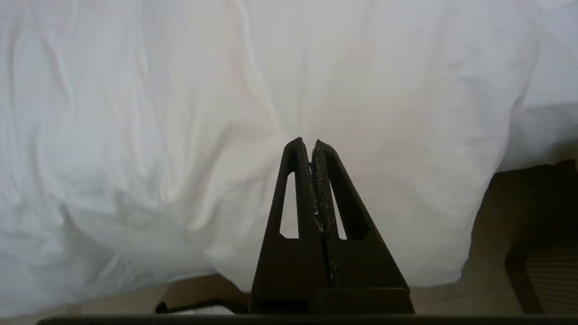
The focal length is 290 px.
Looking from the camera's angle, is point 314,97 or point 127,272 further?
point 127,272

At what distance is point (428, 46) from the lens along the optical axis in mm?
270

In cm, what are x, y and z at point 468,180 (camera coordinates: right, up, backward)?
(18.4, -1.4, -29.8)

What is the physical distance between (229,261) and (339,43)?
0.942ft

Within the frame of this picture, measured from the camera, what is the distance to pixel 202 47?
0.291 metres

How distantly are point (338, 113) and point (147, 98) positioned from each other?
8.43 inches

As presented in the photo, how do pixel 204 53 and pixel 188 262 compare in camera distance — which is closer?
pixel 204 53

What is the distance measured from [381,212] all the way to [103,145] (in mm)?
325

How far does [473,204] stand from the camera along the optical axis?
318 mm

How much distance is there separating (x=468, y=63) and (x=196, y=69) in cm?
26.2

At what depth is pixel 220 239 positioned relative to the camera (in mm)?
345

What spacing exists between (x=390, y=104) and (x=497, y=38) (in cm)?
11.5

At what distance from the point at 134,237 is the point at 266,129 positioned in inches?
10.67

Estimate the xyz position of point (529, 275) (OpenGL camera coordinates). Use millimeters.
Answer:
(550, -249, -665)

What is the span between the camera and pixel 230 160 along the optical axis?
299 millimetres

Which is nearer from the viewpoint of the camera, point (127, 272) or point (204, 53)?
point (204, 53)

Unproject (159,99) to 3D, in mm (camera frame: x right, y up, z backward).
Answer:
(-132, 68, -295)

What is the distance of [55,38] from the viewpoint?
36.2 centimetres

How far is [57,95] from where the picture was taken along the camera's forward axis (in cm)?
34.2

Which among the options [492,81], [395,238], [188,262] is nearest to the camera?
[492,81]

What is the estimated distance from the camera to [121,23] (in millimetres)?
356

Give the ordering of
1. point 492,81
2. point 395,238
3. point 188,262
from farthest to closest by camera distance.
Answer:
point 188,262 > point 395,238 > point 492,81

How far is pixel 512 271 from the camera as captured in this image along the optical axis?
733mm
